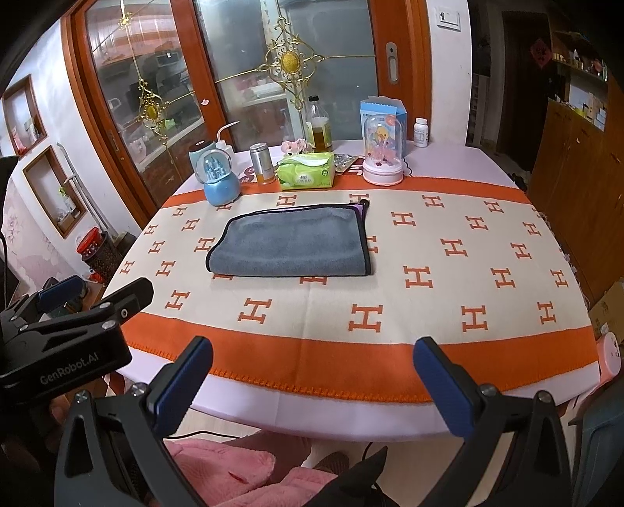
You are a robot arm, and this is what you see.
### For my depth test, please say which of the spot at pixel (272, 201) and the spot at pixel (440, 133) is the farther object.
the spot at pixel (440, 133)

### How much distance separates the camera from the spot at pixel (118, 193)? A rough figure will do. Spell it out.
one hundred six centimetres

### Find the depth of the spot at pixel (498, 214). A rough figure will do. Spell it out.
forty-four centimetres

